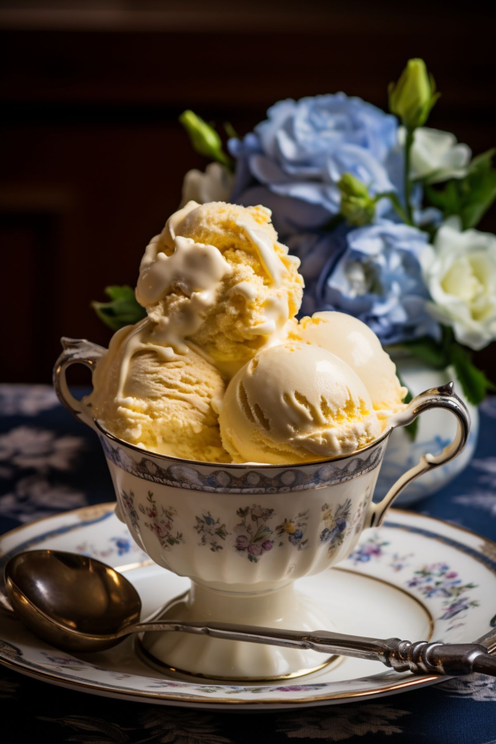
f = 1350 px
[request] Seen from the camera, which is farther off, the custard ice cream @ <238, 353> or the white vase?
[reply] the white vase
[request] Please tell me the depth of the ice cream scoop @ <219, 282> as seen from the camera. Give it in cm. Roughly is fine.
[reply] about 43 cm
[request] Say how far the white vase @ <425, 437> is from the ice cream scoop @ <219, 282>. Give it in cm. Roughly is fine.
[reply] about 15 cm
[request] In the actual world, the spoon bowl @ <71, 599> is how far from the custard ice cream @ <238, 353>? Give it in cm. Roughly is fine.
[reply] about 10 cm
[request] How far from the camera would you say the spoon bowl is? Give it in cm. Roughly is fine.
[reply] about 45 cm
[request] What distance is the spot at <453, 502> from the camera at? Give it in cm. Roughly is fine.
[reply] about 57 cm
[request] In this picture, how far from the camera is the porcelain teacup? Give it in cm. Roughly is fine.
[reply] about 42 cm
